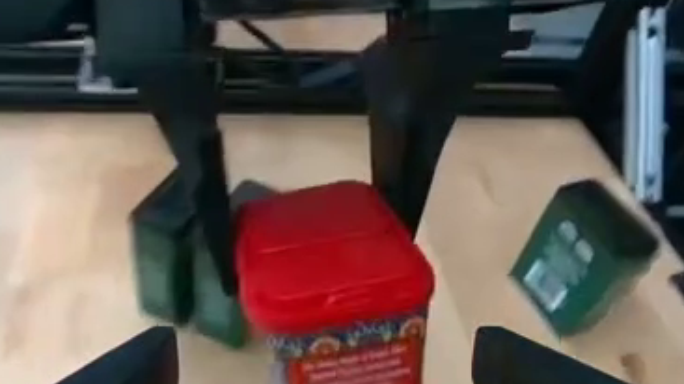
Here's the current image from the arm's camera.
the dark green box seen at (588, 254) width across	3 in
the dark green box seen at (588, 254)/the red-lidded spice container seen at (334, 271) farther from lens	The dark green box
